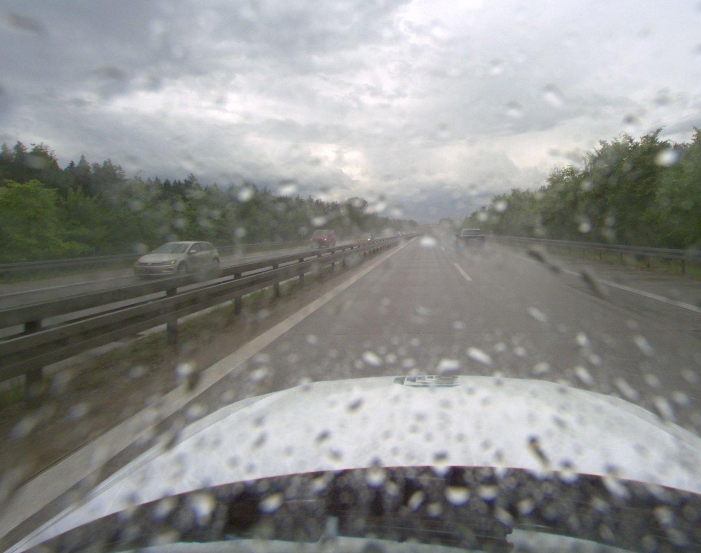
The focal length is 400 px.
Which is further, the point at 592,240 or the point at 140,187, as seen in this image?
the point at 140,187

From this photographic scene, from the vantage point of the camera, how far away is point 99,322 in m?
4.64

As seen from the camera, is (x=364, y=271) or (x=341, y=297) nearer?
(x=341, y=297)

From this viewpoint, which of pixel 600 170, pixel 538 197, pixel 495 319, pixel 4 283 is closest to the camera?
pixel 495 319

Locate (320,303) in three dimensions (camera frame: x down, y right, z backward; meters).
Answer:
(0.51, -0.55, -8.74)

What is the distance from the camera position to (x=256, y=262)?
8.99 meters

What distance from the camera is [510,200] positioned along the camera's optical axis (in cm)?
4849

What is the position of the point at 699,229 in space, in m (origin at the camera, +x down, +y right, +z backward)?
(-1.72, 13.72, -13.36)

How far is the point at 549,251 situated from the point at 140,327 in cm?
2325

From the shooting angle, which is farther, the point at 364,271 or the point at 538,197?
the point at 538,197

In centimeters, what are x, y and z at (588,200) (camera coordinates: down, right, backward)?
(-440, 1420, -2122)

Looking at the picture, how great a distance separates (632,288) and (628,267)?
21.0ft

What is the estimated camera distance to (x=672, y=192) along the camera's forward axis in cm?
1332

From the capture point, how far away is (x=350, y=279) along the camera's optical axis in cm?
1275

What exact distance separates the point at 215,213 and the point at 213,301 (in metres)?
31.9

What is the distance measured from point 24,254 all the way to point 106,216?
6435 mm

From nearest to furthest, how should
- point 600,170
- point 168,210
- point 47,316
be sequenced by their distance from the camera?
point 47,316 → point 600,170 → point 168,210

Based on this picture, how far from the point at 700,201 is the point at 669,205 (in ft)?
3.28

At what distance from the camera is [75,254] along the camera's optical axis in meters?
25.1

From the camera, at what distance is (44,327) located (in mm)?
4408

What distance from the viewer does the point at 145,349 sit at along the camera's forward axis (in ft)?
20.4

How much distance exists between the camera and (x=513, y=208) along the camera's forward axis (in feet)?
161

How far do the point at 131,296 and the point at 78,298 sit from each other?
2.43 ft
